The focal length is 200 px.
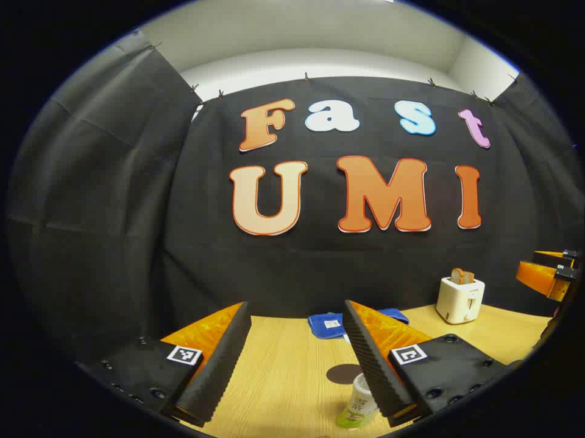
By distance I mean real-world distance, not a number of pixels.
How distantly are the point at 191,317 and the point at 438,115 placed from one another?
62.21 inches

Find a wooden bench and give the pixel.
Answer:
[283,377]

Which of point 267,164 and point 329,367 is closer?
point 329,367

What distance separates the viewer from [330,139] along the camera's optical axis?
693 millimetres

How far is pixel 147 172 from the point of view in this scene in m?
0.625

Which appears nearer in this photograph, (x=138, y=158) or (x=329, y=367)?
(x=329, y=367)

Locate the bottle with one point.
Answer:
(359, 401)

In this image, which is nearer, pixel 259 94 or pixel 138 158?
pixel 138 158

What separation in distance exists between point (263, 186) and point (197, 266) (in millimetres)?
446

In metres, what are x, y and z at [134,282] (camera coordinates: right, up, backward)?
(-0.598, -0.268, -0.519)

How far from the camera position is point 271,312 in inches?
25.05

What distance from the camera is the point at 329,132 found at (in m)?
0.700

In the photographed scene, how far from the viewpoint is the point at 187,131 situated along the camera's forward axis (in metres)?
0.862

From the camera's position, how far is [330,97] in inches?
29.37

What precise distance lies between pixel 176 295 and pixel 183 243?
276 millimetres

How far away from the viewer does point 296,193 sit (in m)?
0.668

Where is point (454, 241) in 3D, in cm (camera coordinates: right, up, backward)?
(60.4, -9.3, -53.9)

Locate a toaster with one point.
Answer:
[459,298]

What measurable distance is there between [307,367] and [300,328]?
224 millimetres

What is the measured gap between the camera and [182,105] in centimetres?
80.9

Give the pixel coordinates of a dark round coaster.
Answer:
[343,372]
